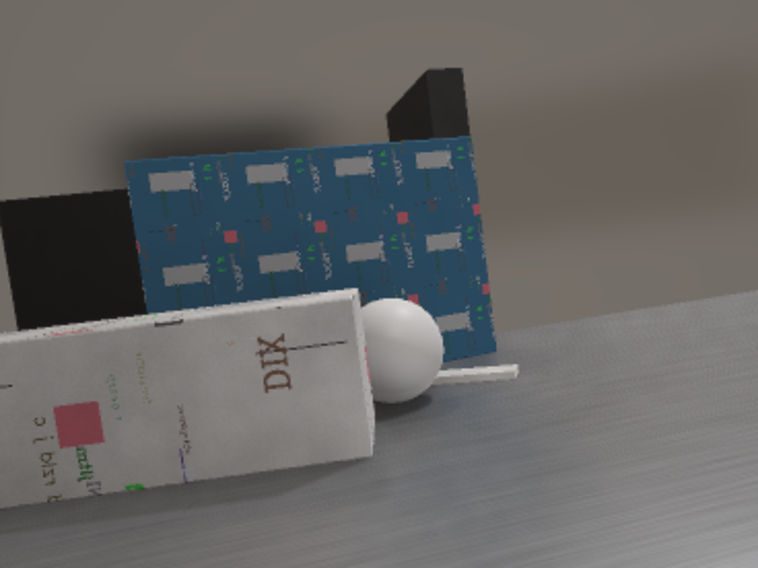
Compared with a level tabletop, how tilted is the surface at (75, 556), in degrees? 0°
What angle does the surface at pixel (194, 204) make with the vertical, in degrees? 0°
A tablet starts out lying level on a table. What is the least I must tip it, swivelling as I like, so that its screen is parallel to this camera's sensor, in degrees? 87°
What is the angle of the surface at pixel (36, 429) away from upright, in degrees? 0°
